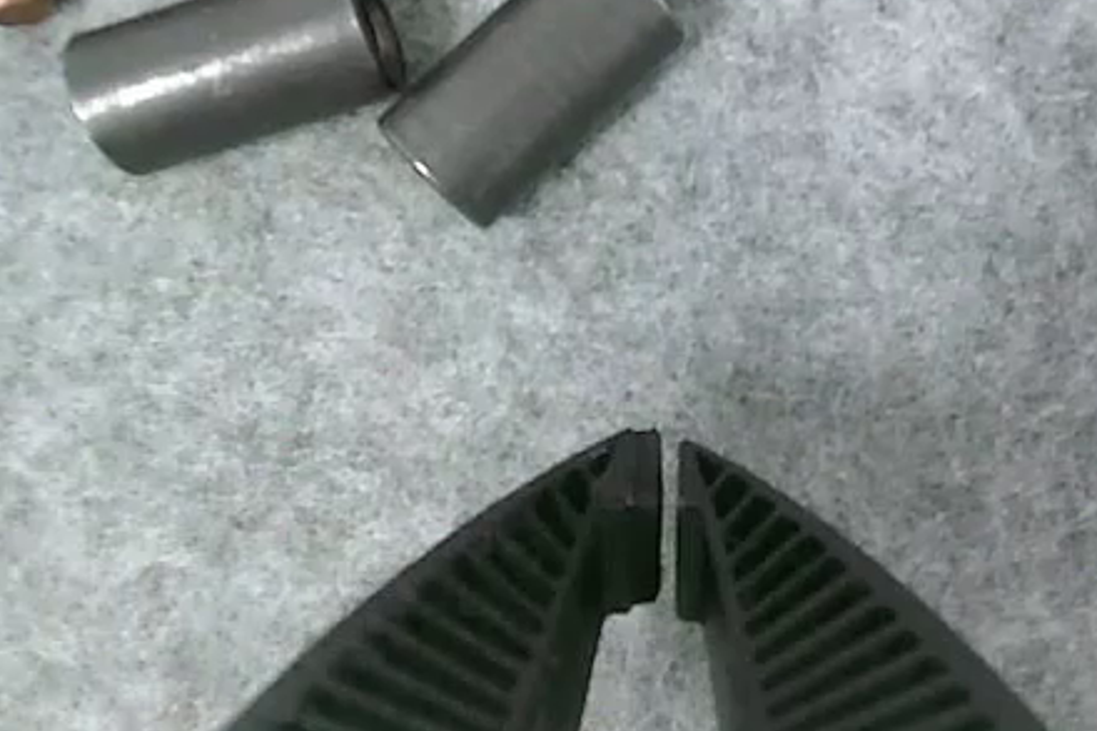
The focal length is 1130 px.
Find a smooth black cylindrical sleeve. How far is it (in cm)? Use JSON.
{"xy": [280, 51], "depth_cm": 12.8}
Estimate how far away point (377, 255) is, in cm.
14.0
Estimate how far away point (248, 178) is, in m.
0.141
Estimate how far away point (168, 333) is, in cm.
14.0
